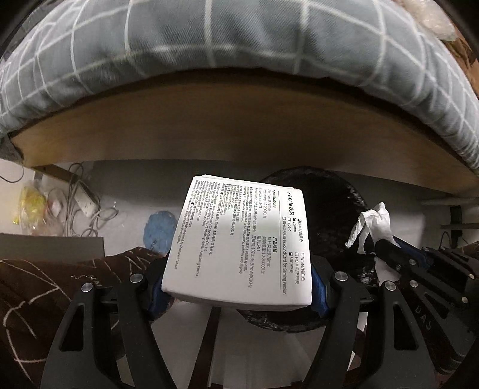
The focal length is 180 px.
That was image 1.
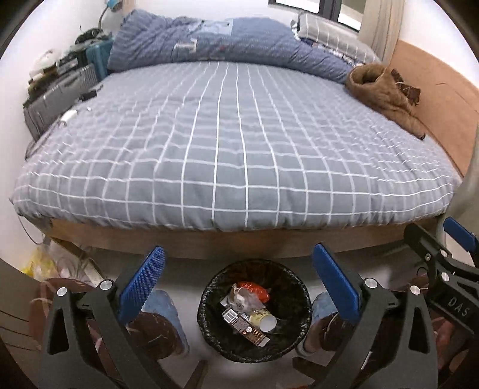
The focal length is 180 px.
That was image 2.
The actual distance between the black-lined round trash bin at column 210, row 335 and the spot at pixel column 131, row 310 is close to 38 centimetres.
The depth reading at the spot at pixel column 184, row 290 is 62 centimetres.
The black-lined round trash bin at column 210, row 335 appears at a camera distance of 34 centimetres.
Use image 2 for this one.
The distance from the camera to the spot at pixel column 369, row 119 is 52 centimetres.
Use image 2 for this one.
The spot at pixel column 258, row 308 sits 47 centimetres from the camera.
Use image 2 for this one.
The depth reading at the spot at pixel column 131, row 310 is 6 centimetres.
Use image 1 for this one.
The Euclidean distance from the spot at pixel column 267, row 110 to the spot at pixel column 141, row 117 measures 13 centimetres.
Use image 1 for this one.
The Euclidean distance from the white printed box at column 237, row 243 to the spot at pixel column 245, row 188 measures 3 centimetres.
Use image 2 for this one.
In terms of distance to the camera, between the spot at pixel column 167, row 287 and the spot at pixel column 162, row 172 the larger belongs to the spot at pixel column 167, row 287.
